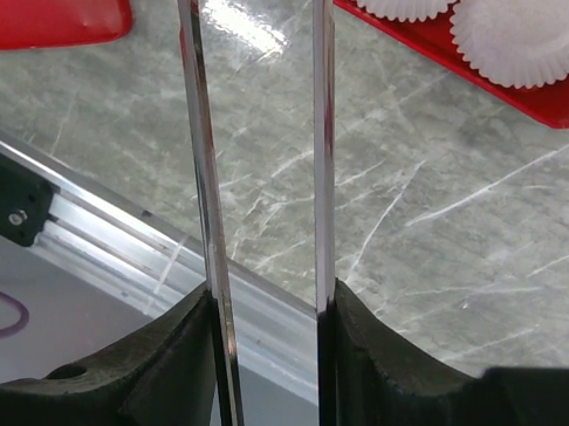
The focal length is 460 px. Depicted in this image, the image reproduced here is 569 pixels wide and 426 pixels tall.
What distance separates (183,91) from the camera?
0.30 metres

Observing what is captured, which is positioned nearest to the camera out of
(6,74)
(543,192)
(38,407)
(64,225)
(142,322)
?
(38,407)

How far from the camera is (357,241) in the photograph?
1.080 ft

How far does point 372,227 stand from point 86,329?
29.1 centimetres

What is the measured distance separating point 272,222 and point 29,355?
0.32 meters

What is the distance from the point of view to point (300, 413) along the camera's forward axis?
43.5 centimetres

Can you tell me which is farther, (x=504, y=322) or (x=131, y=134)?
(x=504, y=322)

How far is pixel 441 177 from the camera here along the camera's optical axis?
11.53 inches

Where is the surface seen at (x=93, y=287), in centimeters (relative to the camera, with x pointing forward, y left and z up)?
(40.1, 16.7, -6.5)

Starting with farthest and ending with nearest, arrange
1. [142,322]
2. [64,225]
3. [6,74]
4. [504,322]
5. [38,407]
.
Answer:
[142,322], [64,225], [504,322], [6,74], [38,407]

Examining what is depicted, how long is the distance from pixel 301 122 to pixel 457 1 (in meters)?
0.11

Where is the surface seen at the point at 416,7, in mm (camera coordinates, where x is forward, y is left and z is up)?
(226, -64, 100)

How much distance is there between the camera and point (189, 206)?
34.2cm

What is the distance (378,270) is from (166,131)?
180mm

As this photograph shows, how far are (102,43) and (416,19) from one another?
0.19m

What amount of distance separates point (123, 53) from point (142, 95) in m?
0.03

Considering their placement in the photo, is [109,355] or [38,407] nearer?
[38,407]

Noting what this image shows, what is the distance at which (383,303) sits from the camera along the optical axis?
35.3cm

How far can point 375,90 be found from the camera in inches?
10.80

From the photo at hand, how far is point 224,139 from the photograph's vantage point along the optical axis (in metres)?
0.31

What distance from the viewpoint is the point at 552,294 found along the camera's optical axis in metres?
0.32

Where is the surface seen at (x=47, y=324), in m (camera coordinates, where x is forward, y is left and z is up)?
(0.440, 0.229, -0.108)

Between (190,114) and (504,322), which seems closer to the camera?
(190,114)
